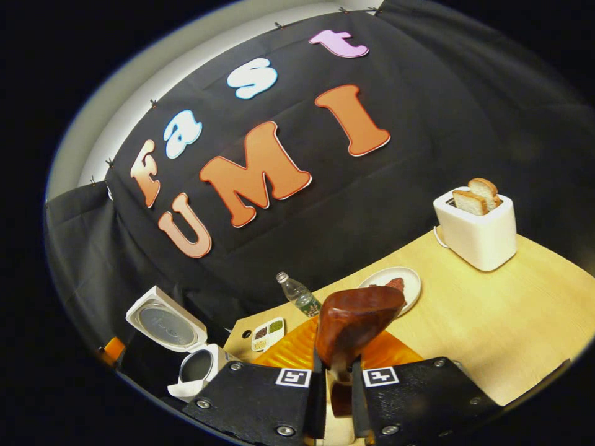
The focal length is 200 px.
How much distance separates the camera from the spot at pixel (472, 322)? about 21.6 cm
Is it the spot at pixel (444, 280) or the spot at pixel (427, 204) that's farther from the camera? the spot at pixel (427, 204)
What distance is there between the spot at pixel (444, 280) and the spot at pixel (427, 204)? about 34.9 cm
